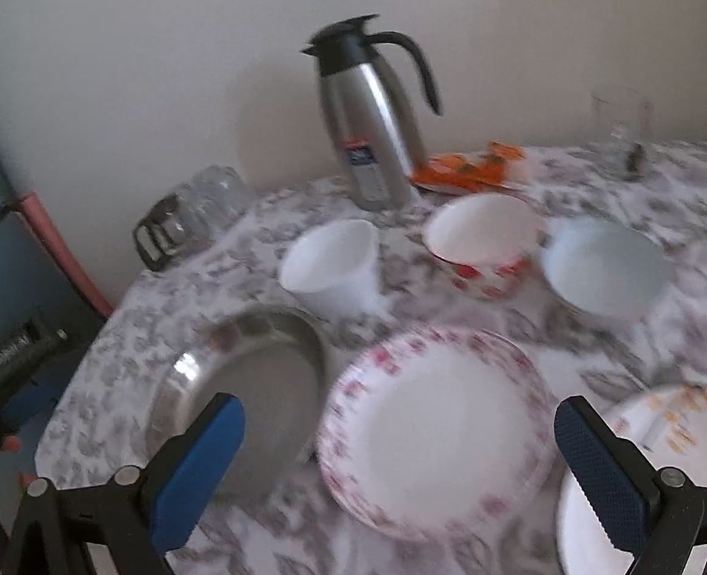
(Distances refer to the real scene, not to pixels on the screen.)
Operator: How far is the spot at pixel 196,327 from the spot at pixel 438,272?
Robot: It comes to 0.348 metres.
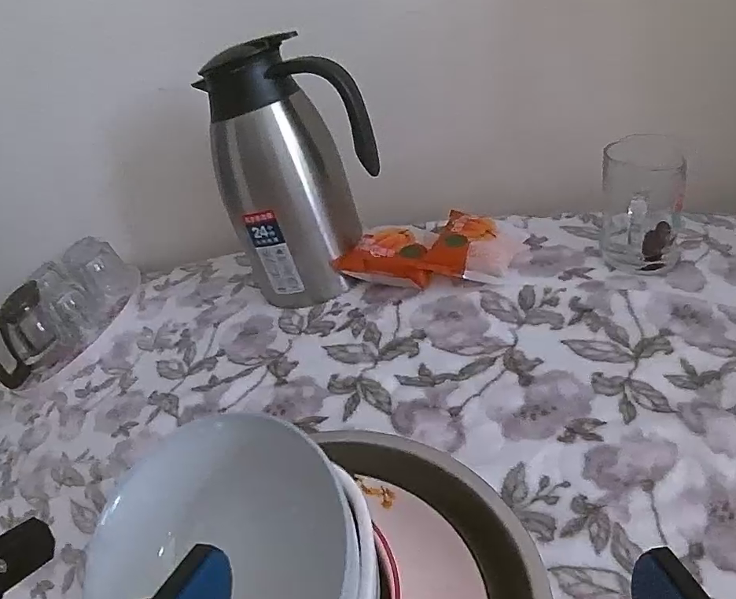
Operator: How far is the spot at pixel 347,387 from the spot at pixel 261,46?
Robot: It comes to 0.319 metres.
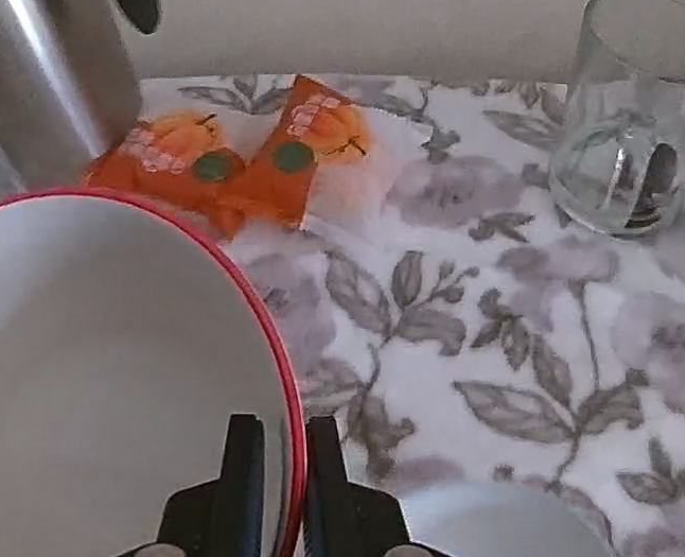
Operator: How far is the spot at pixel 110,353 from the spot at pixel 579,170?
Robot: It comes to 0.266 metres.
